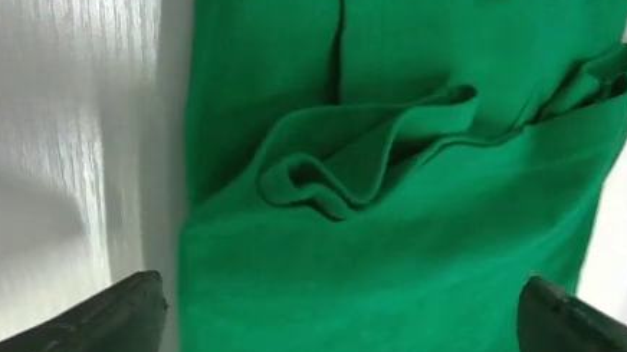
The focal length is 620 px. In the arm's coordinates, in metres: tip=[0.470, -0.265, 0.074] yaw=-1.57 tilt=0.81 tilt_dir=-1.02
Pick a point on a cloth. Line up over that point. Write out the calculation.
Cloth: at (419, 73)
Where the gripper would land: (256, 241)
Offset right in the image ≈ 0.067 m
Offset up in the image ≈ 0.034 m
Image right, in the arm's axes = (cos(yaw), sin(yaw)) = (cos(-1.57), sin(-1.57)) = (0.001, -1.000)
Image up, in the arm's axes = (-sin(yaw), cos(yaw)) = (1.000, 0.001)
Move = offset right · image right + offset up · image up = 0.067 · (0.001, -1.000) + 0.034 · (1.000, 0.001) = (0.034, -0.067) m
Target = tip + move = (0.470, -0.265) + (0.034, -0.067) = (0.504, -0.332) m
Length of the move = √(0.034² + (-0.067)²) = 0.075 m
Lined up already (within 0.02 m)? 0.075 ≥ 0.02, so no
